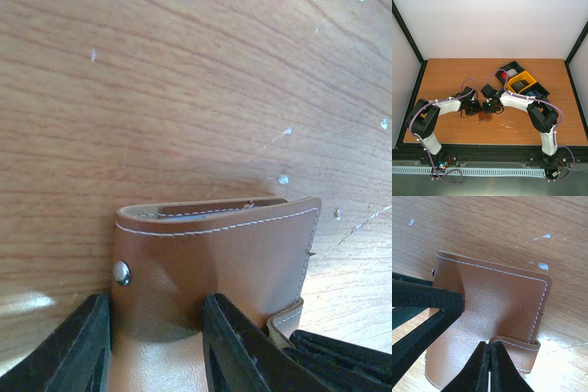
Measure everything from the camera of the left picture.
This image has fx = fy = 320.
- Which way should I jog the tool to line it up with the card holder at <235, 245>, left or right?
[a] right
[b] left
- a
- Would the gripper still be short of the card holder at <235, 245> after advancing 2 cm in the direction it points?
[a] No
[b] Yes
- a
